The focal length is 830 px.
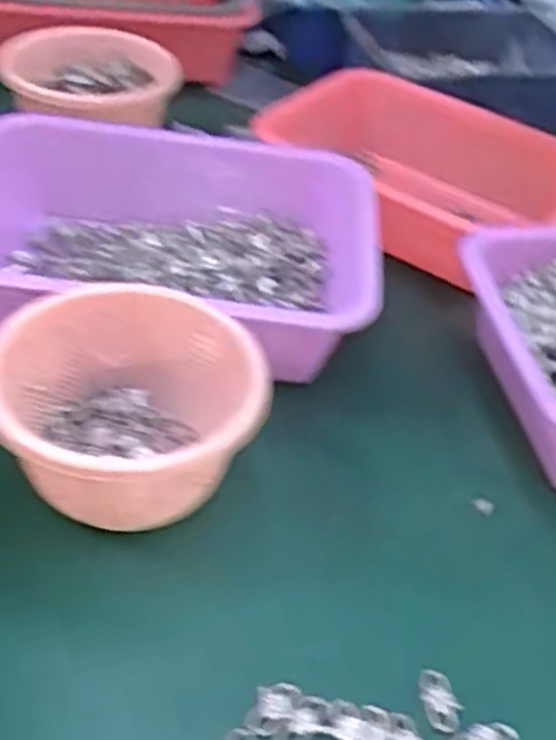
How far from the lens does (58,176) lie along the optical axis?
2.178 ft

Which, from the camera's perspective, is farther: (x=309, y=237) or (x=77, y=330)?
(x=309, y=237)

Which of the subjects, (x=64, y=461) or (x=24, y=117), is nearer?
(x=64, y=461)

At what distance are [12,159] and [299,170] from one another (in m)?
0.222

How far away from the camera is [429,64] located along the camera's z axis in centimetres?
99.7

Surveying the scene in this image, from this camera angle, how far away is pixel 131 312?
0.495 metres

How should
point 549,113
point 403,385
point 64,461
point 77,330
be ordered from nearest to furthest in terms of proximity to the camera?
point 64,461, point 77,330, point 403,385, point 549,113

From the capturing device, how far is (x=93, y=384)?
517 mm

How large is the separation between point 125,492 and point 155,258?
0.730ft

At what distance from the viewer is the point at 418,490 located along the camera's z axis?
52.1 cm

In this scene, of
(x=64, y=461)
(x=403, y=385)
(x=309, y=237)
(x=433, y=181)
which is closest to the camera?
(x=64, y=461)

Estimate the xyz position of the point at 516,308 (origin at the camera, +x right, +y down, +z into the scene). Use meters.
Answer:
(0.163, -0.041, 0.575)

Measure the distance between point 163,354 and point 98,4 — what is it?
0.478m

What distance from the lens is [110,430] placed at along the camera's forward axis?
495 mm

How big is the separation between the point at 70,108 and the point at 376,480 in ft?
1.262

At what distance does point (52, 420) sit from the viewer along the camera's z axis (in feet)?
1.602

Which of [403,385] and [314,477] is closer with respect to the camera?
[314,477]

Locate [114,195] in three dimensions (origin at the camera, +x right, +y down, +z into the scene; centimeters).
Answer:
(-13.5, -14.2, 68.9)

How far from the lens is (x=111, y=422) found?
1.636 ft

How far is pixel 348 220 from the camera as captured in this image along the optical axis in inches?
25.59

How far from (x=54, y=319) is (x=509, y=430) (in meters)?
0.311

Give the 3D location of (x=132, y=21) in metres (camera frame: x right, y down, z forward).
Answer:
(-0.141, -0.334, 0.822)

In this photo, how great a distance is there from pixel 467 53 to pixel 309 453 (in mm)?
668
